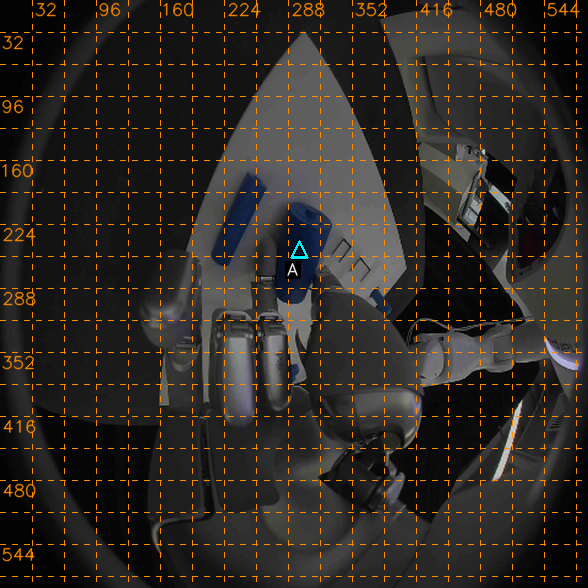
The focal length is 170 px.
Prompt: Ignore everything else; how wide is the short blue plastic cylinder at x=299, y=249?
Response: Around 3.2 centimeters

